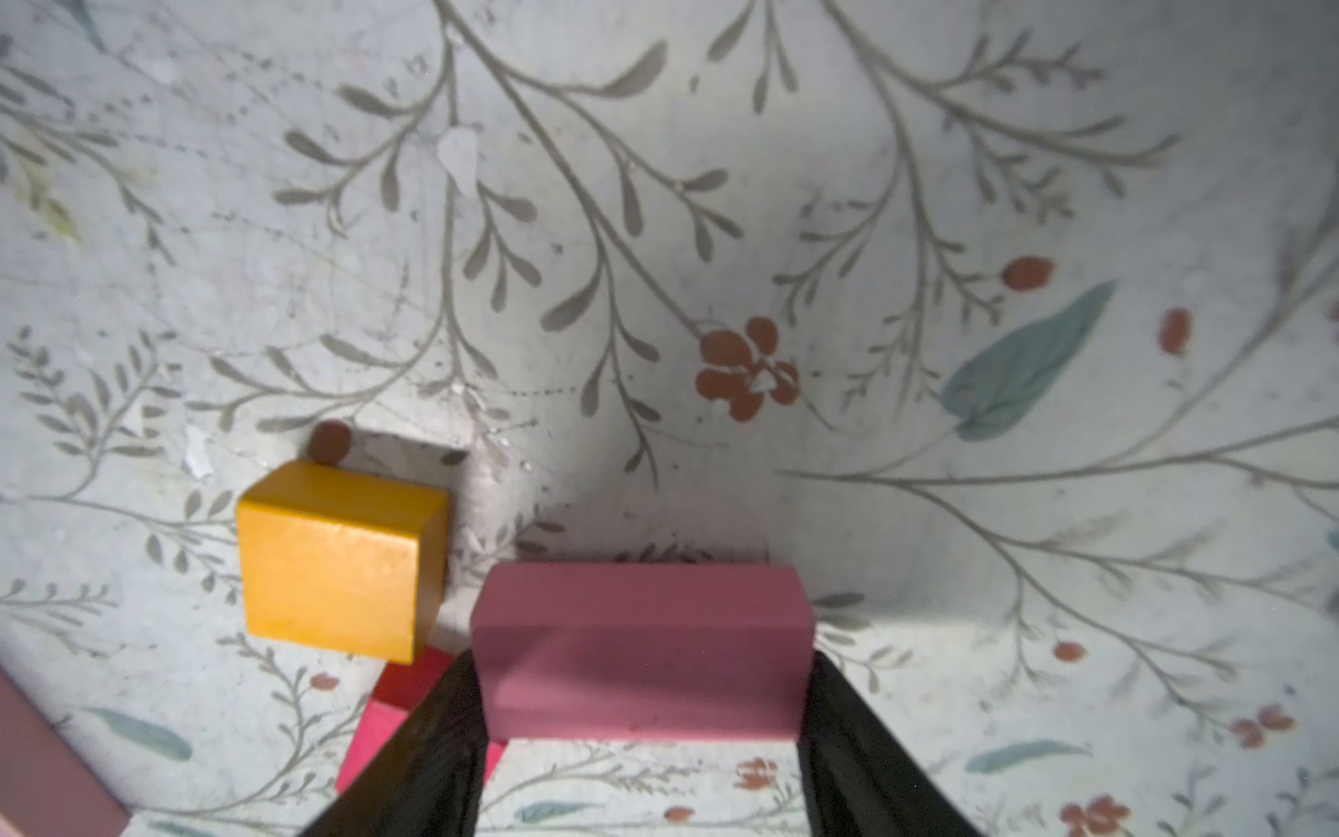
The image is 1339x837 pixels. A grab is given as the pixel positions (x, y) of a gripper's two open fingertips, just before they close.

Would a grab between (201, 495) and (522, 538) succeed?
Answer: Yes

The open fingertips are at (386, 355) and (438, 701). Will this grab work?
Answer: No

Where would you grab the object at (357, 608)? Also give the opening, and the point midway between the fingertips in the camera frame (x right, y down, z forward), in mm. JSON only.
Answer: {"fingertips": [[222, 520], [501, 573]], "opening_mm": 54, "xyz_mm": [-56, 26, 94]}

